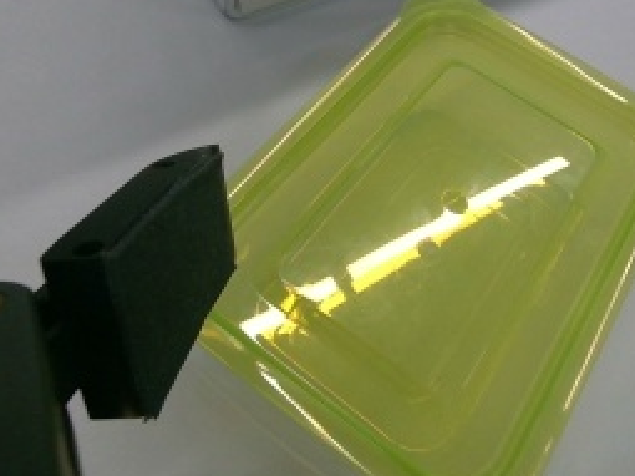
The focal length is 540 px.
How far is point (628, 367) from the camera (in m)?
0.192
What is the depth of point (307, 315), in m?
0.187
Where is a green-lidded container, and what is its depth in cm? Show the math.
Location: (439, 200)
Opposite edges: (267, 146), (599, 343)
Size in the image = √((599 − 267)² + (343 − 146)²) = 386 px
Real size ≈ 14.4 cm
Distance = focal length × real size ÷ size in the image = 540 × 14.4 ÷ 386 = 20.1 cm
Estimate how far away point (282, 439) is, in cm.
16.6
